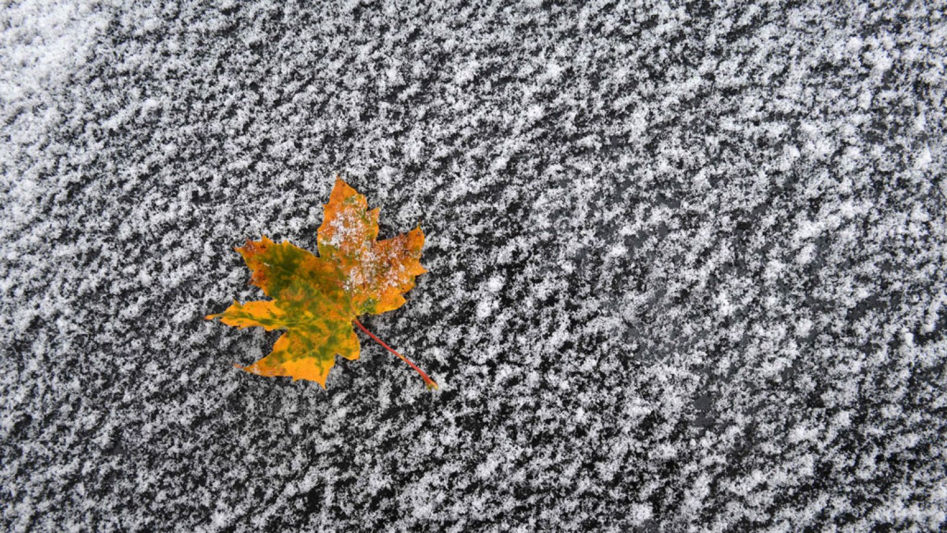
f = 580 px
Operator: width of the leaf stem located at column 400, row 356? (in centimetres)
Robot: 0.2 cm
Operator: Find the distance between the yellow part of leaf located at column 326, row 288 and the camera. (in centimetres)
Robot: 25.0 cm
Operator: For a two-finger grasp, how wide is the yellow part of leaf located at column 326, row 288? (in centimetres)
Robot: 9.7 cm
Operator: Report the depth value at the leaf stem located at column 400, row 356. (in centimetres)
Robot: 25.9 cm
